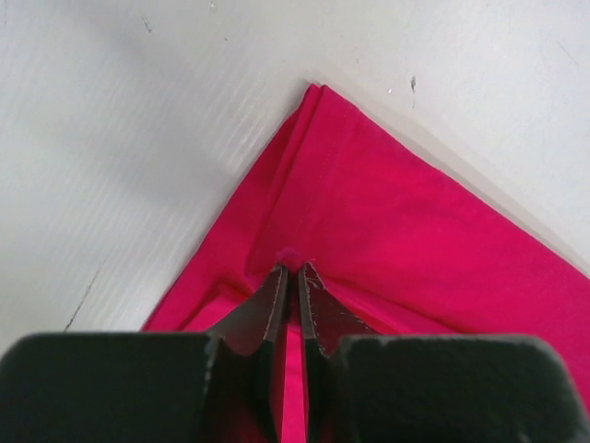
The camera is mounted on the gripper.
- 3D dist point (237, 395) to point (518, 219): 0.231 metres.
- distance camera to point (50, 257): 0.180 metres.
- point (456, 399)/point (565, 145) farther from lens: Point (565, 145).
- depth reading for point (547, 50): 0.193 metres.
